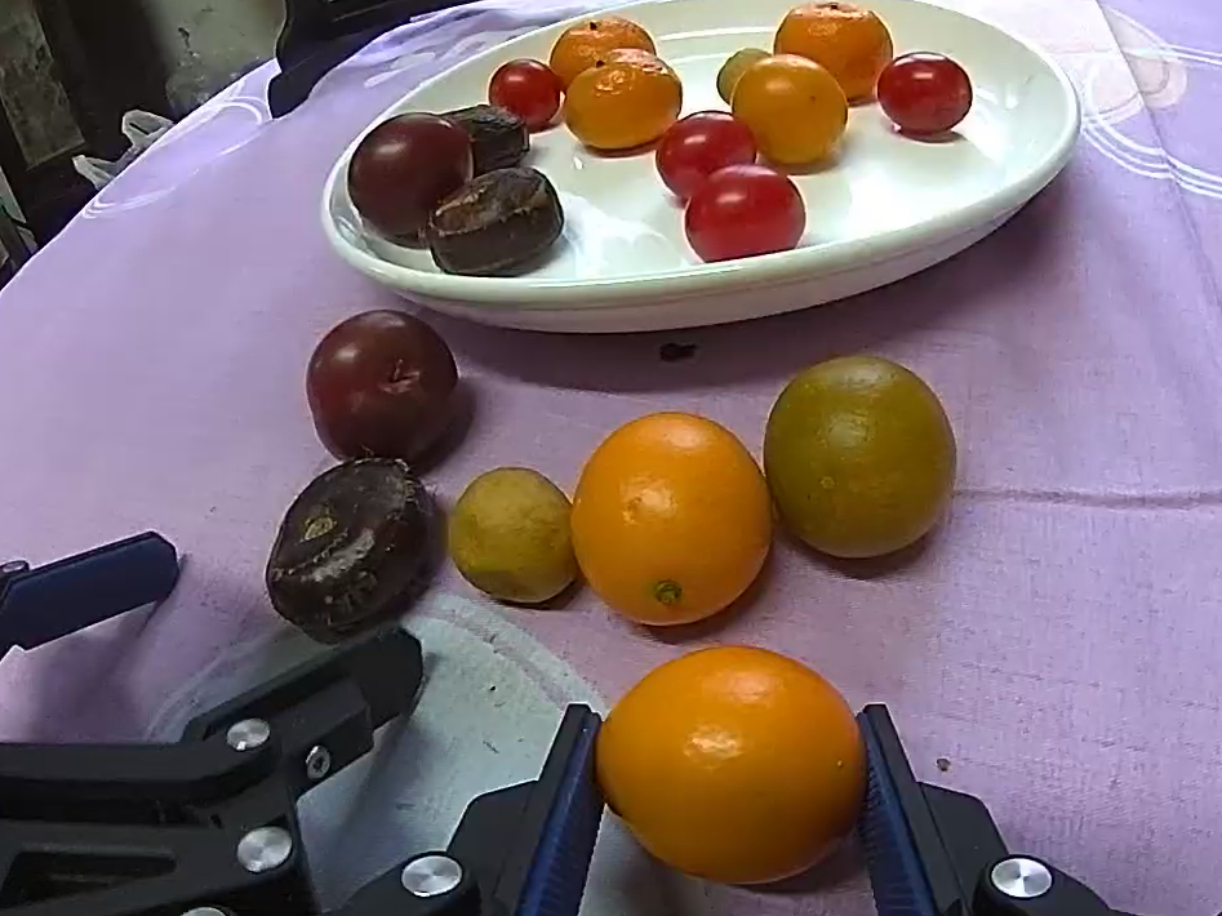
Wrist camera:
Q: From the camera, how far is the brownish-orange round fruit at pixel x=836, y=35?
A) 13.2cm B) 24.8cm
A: B) 24.8cm
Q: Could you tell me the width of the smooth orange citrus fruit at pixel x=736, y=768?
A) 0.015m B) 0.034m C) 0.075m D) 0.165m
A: B) 0.034m
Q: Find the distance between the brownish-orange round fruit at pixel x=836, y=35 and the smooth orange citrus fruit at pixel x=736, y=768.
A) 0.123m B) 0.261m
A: B) 0.261m
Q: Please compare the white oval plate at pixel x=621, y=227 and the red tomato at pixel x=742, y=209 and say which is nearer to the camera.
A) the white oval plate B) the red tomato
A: B) the red tomato
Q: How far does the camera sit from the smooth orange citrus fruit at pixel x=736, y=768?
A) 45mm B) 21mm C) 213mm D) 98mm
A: D) 98mm
